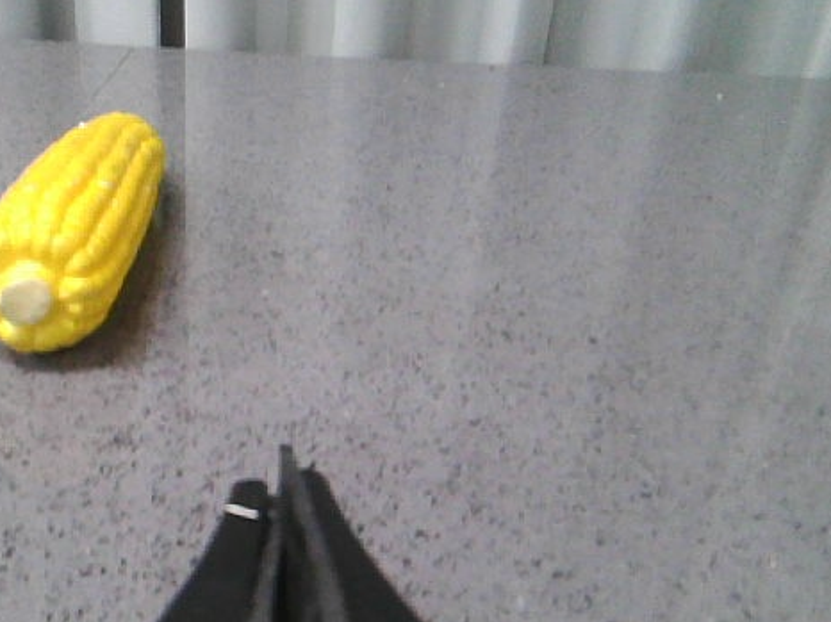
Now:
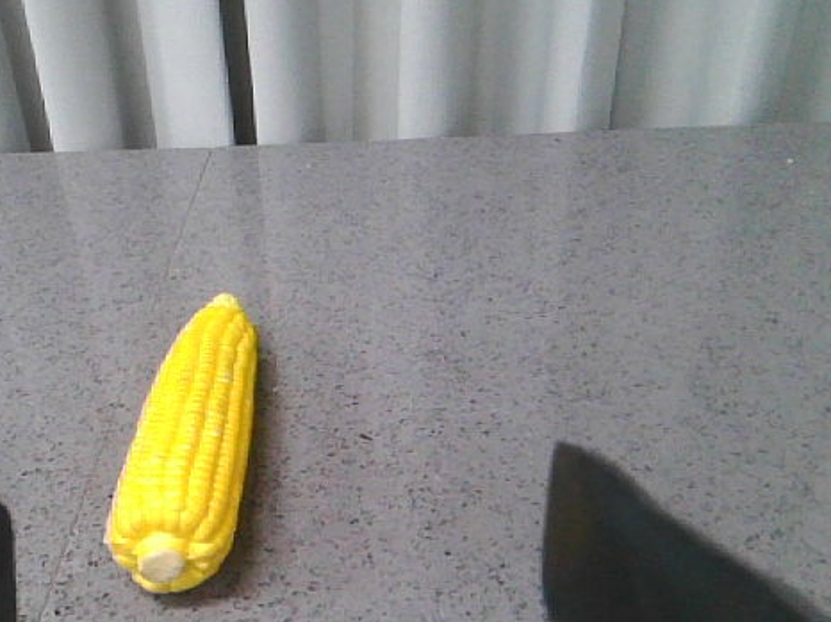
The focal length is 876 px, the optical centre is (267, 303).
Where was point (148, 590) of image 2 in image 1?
[8, 346]
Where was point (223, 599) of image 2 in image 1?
[98, 368]
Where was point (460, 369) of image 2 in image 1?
[385, 212]
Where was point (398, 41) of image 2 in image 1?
out of view
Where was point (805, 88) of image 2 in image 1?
[734, 43]
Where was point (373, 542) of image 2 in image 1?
[277, 332]
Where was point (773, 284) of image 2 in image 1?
[706, 174]
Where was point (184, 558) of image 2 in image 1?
[54, 296]
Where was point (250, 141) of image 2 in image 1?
[177, 45]
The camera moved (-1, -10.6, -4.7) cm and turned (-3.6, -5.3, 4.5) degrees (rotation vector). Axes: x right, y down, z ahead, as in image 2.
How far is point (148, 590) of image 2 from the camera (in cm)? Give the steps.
Same point in image 1: (8, 346)
Lens distortion: small
With the camera's turn undone = (8, 346) rotated by (3.6, 5.3, -4.5) degrees = (96, 307)
Shift in y = 307 - 590 = -283 px
Pixels from centre = 307 - 303 = 4 px
Depth = (focal length * move down - pixels from centre * move ahead) / shift = (876 * (-10.6) - 4 * (-4.7)) / (-283) = (-9285.6 - (-18.8)) / (-283) = -9266.8 / (-283) = 32.7 cm
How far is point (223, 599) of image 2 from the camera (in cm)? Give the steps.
Same point in image 1: (98, 368)
Lens distortion: small
With the camera's turn undone = (98, 368) rotated by (3.6, 5.3, -4.5) degrees = (184, 322)
Shift in y = 322 - 599 = -277 px
Pixels from centre = 322 - 303 = 19 px
Depth = (focal length * move down - pixels from centre * move ahead) / shift = (876 * (-10.6) - 19 * (-4.7)) / (-277) = (-9285.6 - (-89.3)) / (-277) = -9196.3 / (-277) = 33.2 cm
